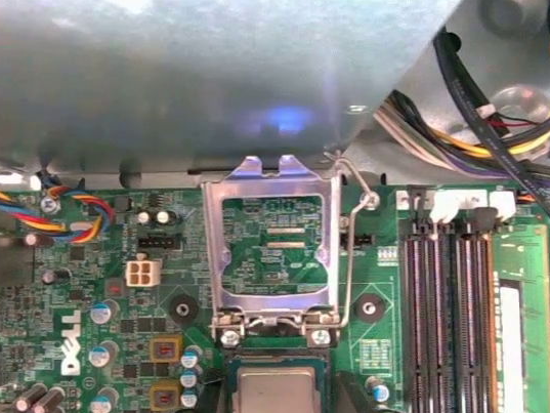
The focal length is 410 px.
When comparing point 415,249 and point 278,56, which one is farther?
point 415,249

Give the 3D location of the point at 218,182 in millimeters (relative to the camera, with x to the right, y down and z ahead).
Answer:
(-20, -8, 143)

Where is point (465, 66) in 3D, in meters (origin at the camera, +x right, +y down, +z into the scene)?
(0.086, -0.063, 0.188)

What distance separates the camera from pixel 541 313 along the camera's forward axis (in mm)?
130

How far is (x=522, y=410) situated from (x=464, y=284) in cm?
4.6

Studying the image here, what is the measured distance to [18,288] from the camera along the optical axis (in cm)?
16.3

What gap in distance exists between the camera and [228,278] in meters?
0.164

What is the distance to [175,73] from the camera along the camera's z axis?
80 mm

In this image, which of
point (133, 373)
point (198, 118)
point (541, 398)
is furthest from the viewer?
point (133, 373)

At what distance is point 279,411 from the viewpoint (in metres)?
0.153

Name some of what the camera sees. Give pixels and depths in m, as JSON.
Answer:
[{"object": "green motherboard", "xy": [380, 360], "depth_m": 0.162}, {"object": "cpu", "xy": [278, 408], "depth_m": 0.153}]

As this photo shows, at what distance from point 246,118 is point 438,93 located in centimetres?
11.5

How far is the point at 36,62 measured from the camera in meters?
0.073

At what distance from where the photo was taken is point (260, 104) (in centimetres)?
9.8

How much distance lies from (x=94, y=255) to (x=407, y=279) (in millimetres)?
128

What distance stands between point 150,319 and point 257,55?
0.407 ft

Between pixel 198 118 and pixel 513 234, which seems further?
pixel 513 234

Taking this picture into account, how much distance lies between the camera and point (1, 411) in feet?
0.482
